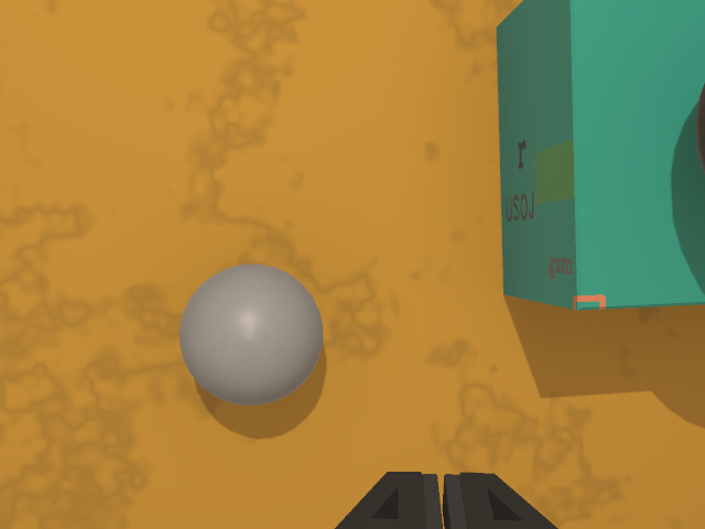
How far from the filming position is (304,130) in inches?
9.46

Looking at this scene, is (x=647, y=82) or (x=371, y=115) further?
(x=371, y=115)

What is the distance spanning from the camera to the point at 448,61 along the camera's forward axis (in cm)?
24.5

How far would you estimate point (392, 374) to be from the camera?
24.6cm

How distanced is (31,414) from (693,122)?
0.217 meters

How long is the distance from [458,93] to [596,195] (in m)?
0.078

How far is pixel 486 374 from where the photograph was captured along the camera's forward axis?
0.817ft

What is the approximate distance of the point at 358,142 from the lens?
24.2 centimetres

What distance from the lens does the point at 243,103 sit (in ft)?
0.781

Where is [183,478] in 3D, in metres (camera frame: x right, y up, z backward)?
(-0.056, -0.071, -0.239)

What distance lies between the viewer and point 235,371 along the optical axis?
0.200 metres

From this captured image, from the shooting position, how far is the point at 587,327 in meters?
0.252

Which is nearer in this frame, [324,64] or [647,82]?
[647,82]

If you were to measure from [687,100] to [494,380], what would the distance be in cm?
11.2

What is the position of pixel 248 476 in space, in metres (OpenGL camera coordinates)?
(-0.035, -0.071, -0.241)

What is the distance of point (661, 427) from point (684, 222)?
102mm
